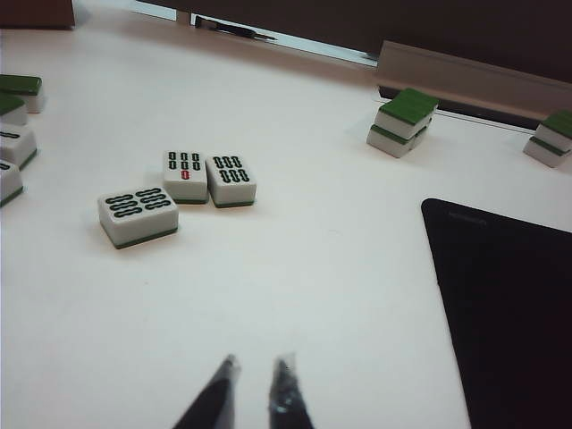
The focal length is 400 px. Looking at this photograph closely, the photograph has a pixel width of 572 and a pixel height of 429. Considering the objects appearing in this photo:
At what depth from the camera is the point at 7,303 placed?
22.5cm

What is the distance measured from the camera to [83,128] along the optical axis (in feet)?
1.250

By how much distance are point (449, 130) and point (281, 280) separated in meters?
0.394

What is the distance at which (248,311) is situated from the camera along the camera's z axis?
0.832ft

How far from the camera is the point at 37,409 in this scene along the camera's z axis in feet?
0.610

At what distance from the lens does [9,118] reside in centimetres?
35.2

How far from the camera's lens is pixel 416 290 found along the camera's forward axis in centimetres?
29.7

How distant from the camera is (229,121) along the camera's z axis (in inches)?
17.74

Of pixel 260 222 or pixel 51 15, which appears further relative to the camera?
pixel 51 15

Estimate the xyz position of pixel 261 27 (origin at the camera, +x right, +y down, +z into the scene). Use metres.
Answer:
(-0.052, -0.304, 0.657)

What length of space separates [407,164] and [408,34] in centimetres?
30.9

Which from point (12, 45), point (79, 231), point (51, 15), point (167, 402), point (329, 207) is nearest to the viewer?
point (167, 402)

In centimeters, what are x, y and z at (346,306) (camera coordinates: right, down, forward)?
(3.5, 6.1, 27.3)

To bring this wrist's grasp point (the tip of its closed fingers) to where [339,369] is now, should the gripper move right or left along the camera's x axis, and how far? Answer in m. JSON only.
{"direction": "right", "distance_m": 0.035}

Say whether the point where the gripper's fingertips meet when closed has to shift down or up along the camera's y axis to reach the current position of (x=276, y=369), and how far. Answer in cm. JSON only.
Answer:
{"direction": "down", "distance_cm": 4.8}

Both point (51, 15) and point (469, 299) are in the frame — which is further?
point (51, 15)

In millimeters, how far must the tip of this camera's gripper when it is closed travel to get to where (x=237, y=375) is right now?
135

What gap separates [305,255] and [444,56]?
1.606ft

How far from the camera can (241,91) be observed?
0.521 m

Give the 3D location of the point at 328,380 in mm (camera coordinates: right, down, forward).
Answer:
(19, 92, 227)

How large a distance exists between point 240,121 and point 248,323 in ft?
0.897

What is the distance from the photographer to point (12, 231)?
26.7cm

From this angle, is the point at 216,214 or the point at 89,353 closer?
the point at 89,353

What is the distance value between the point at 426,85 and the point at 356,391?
0.562 meters

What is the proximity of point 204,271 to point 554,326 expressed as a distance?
25.2 cm

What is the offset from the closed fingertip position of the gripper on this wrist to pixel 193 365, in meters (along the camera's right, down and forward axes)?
(-0.044, 0.043, 0.123)

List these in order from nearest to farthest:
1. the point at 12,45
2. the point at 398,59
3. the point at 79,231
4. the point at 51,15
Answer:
1. the point at 79,231
2. the point at 12,45
3. the point at 51,15
4. the point at 398,59
